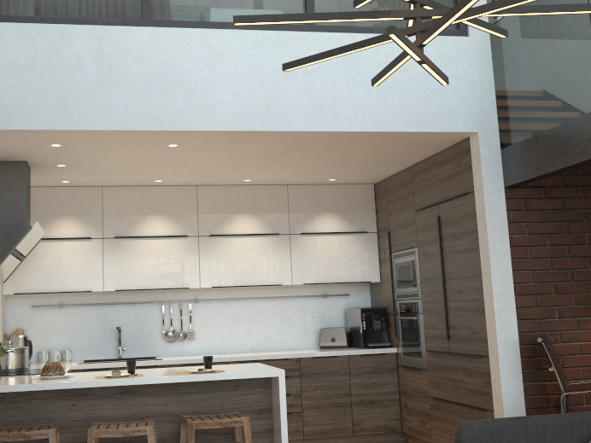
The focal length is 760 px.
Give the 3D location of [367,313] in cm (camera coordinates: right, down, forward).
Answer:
(66, 84, 704)

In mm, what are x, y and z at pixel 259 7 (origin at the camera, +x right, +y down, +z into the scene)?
(-249, -1472, 5147)

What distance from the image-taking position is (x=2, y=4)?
4.71 meters

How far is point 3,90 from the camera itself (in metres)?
4.61

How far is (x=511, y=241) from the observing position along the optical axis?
5336 millimetres

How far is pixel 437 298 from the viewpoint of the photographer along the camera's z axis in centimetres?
609

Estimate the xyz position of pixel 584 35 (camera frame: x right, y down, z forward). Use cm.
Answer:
(170, -110, 454)

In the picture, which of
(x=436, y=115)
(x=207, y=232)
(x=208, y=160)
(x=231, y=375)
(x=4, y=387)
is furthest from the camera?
(x=207, y=232)

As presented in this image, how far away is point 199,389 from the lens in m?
4.90

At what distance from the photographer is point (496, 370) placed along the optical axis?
5.23m

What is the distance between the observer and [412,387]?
662 centimetres

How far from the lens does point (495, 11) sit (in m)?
2.33

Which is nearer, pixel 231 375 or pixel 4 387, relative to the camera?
pixel 4 387

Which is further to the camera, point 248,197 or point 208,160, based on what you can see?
point 248,197

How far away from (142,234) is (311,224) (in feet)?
5.20

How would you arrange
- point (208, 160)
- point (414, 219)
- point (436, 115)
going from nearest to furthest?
point (436, 115) < point (208, 160) < point (414, 219)

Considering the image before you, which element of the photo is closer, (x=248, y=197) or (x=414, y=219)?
(x=414, y=219)

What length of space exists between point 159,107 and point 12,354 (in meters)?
2.18

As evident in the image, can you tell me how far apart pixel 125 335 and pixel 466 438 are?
13.2ft

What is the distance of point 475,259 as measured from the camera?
5.48m

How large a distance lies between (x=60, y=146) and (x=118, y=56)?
778mm

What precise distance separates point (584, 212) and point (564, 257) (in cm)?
36

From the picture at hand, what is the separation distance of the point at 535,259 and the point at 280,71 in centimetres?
218
